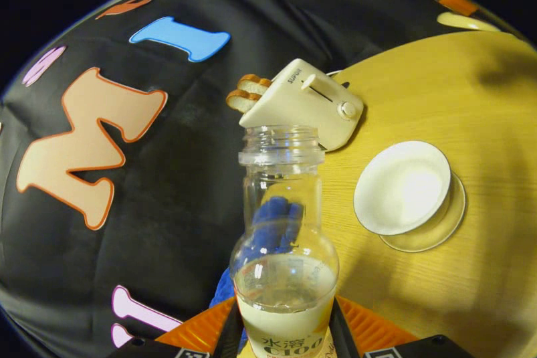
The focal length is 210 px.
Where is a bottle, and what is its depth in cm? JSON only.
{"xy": [283, 265], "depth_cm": 9.5}
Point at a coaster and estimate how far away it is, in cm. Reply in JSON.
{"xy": [431, 233], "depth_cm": 15.9}
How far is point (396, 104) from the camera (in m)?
0.302
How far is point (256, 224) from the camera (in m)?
0.096
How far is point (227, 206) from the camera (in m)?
0.502
